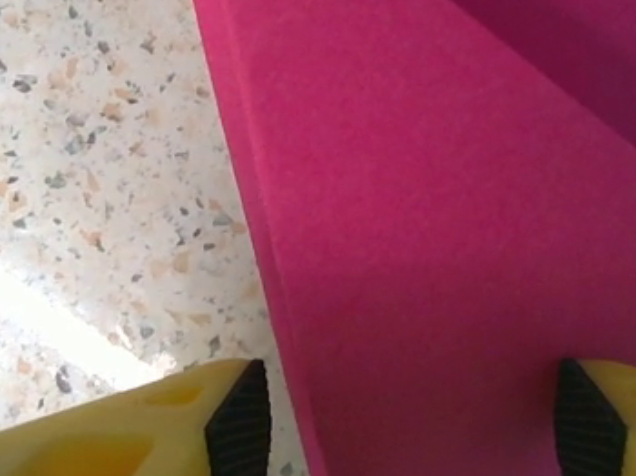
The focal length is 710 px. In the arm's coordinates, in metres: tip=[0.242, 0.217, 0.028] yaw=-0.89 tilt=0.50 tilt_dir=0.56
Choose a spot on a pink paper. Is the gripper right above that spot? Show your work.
Pink paper: at (458, 229)
Going straight down, the gripper lands at: (409, 380)
Error right in the image ≈ 0.006 m
Error up in the image ≈ 0.021 m
Image right, in the arm's axes = (cos(yaw), sin(yaw)) = (cos(-0.89), sin(-0.89)) = (0.629, -0.777)
Image up, in the arm's axes = (-sin(yaw), cos(yaw)) = (0.777, 0.629)
Move = error right × image right + error up × image up = 0.006 × (0.629, -0.777) + 0.021 × (0.777, 0.629) = (0.020, 0.009) m
Target = tip + move = (0.242, 0.217) + (0.020, 0.009) = (0.262, 0.226) m
Distance to move = √(0.020² + 0.009²) = 0.022 m
Lined up (within 0.02 m)? 0.022 ≥ 0.02, so no
